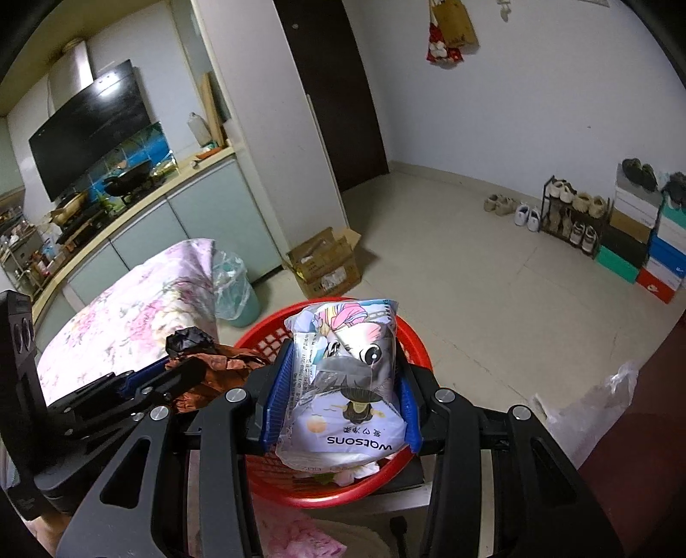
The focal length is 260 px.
Question: From the camera, how far is the red basket @ x=409, y=334? Answer in centimeters. Format: JSON
Answer: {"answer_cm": 22}

Question: If you stretched a string from the red basket @ x=409, y=334 straight to the lined bin @ x=234, y=288, how long would it be? Answer in centimeters. Format: JSON
Answer: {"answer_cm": 105}

Question: How far from the spot at x=502, y=245 is the spot at x=515, y=189? Answer in centimeters. Format: JSON
Answer: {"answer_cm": 58}

Question: Estimate depth: the lined bin @ x=234, y=288. Answer in centimeters. Format: JSON
Answer: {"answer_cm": 112}

